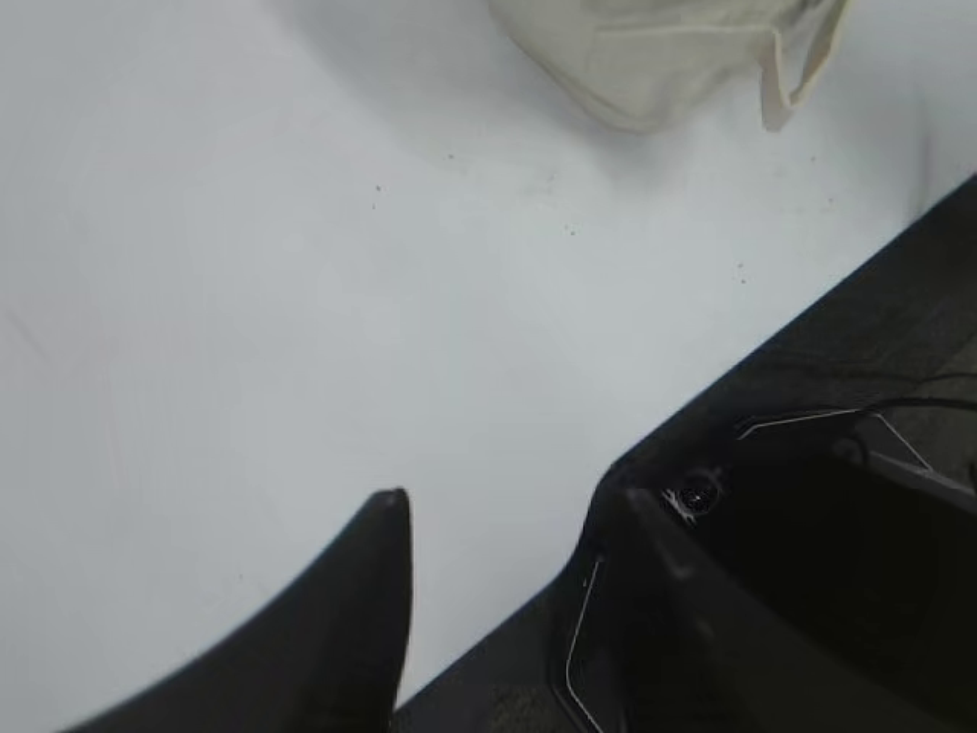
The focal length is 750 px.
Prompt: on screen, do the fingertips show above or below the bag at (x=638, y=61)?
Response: below

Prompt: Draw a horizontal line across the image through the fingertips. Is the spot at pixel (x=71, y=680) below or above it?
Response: below

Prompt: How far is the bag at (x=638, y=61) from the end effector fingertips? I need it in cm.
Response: approximately 30.3 centimetres

